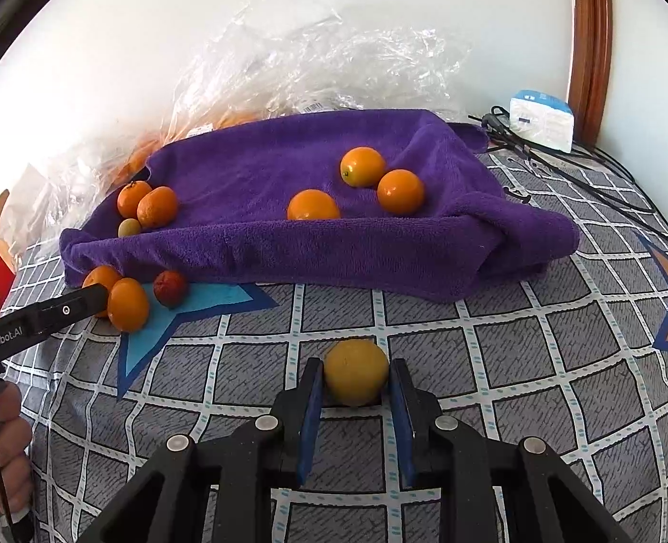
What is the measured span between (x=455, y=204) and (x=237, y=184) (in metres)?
0.198

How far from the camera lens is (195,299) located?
171mm

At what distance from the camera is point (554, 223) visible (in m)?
0.114

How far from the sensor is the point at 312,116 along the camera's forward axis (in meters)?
0.288

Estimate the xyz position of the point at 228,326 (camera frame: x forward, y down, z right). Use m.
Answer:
(0.153, 0.029, -0.058)

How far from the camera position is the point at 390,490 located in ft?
0.282

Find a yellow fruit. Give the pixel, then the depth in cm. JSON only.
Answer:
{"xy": [356, 372], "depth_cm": 10.1}

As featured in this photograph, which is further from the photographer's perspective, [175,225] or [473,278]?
[175,225]

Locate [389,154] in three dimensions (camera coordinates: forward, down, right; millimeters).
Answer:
(259, -111, 51)

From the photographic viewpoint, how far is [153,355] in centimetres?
14.4

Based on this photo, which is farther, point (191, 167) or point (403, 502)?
point (191, 167)

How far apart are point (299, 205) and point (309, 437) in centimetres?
13.0

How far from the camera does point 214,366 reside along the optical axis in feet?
0.444

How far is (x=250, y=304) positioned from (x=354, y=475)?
0.345ft

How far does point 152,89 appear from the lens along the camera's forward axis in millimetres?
380

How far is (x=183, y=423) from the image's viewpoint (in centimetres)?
11.3

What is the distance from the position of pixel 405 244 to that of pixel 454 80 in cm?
33.6
